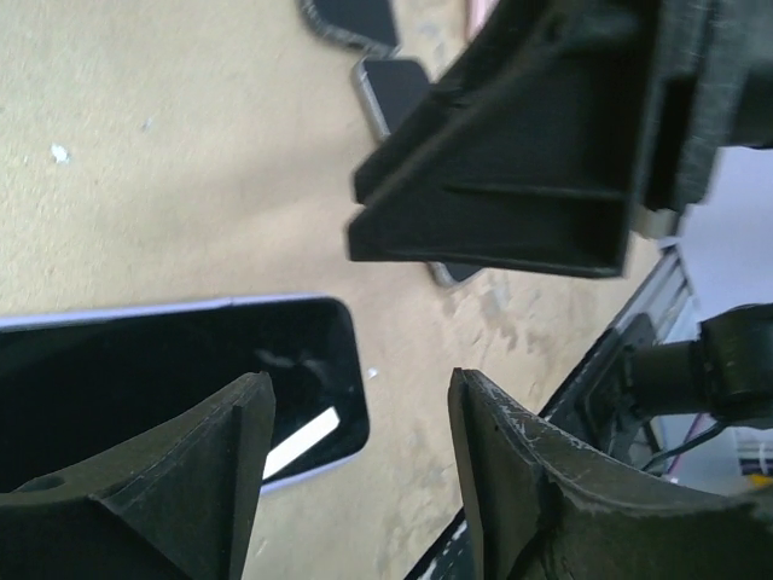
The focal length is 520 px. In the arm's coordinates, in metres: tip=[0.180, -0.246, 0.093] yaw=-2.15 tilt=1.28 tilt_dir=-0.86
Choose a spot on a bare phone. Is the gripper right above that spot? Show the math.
Bare phone: at (391, 79)
Spot straight below the gripper: (224, 409)
Offset right in the image ≈ 0.079 m
Offset up in the image ≈ 0.206 m
Image right, in the arm's axes = (cos(yaw), sin(yaw)) = (cos(-2.15), sin(-2.15)) = (-0.547, -0.837)
Image up, in the arm's axes = (-sin(yaw), cos(yaw)) = (0.837, -0.547)
Move = offset right × image right + offset up × image up = 0.079 × (-0.547, -0.837) + 0.206 × (0.837, -0.547) = (0.129, -0.179) m
New position = tip + move = (0.180, -0.246) + (0.129, -0.179) = (0.309, -0.425) m
Distance to move = √(0.129² + (-0.179)²) = 0.221 m
Lined up (within 0.02 m)? 0.221 ≥ 0.02, so no
